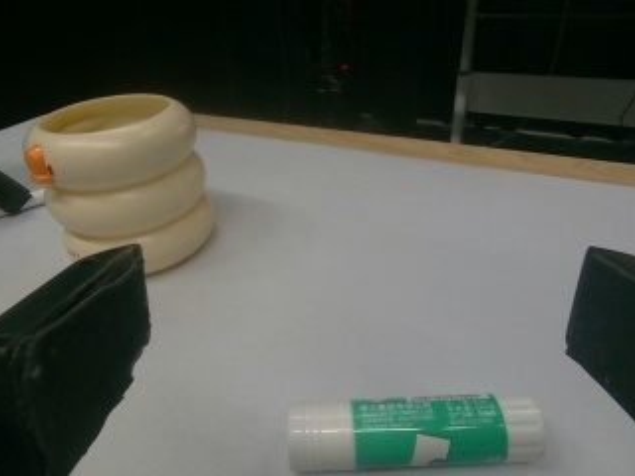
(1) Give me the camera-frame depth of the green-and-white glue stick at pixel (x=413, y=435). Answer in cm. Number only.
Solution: 16.1
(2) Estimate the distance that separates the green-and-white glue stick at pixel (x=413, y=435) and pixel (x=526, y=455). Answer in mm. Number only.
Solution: 44
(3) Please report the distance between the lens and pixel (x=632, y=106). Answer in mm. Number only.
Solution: 1443
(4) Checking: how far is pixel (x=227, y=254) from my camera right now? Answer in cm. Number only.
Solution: 30.3
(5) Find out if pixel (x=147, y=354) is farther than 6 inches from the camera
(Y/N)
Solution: Y
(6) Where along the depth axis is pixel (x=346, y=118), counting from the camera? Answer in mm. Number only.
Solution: 2066
